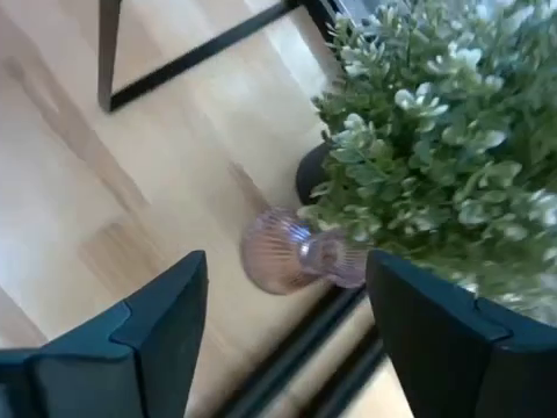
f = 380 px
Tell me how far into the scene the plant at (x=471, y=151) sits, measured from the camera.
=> Around 14.3 cm.
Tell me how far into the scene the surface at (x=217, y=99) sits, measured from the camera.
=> Around 29.0 cm.
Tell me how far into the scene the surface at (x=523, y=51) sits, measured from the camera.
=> Around 14.2 cm.
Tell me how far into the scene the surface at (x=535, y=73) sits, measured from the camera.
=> Around 14.0 cm.
